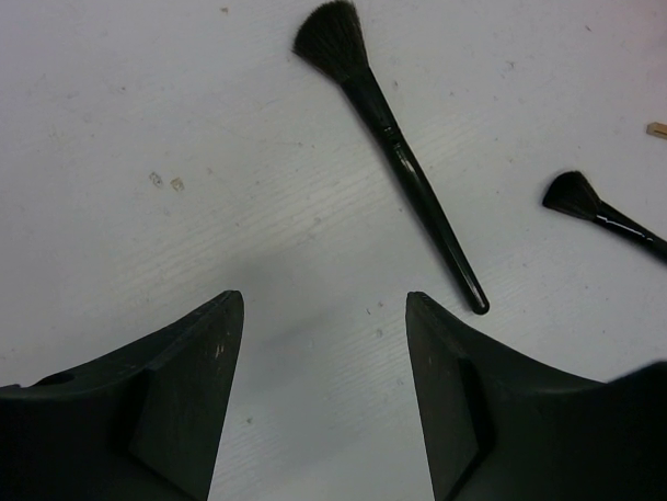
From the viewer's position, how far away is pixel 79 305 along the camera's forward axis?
0.217 meters

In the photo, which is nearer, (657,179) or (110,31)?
(110,31)

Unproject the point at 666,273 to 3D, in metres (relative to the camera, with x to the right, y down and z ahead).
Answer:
(0.213, 0.015, 0.267)

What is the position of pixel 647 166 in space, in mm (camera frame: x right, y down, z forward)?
(200, -54, 267)

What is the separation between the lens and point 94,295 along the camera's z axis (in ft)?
0.715

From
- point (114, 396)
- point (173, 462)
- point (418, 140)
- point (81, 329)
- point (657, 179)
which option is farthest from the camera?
point (657, 179)

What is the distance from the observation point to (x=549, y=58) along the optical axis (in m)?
0.258

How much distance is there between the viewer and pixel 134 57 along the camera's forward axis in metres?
0.223

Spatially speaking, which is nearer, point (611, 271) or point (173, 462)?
point (173, 462)

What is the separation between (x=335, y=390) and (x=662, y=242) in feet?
0.717

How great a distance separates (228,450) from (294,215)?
0.427 feet

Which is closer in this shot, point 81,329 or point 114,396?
point 114,396

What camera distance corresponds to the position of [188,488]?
10.0 centimetres

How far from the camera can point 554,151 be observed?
0.844 ft

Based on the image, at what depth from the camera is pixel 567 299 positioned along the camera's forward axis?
0.844 feet

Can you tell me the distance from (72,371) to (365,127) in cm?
19.5

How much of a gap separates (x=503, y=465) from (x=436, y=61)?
234mm

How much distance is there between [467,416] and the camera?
7.9 cm

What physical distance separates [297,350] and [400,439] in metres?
0.079

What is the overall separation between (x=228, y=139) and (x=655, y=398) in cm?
22.2

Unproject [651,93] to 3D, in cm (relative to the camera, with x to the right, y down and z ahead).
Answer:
(20.3, -10.0, 26.8)

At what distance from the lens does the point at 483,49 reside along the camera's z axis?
252mm

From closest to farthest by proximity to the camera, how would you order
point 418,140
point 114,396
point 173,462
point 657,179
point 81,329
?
1. point 114,396
2. point 173,462
3. point 81,329
4. point 418,140
5. point 657,179
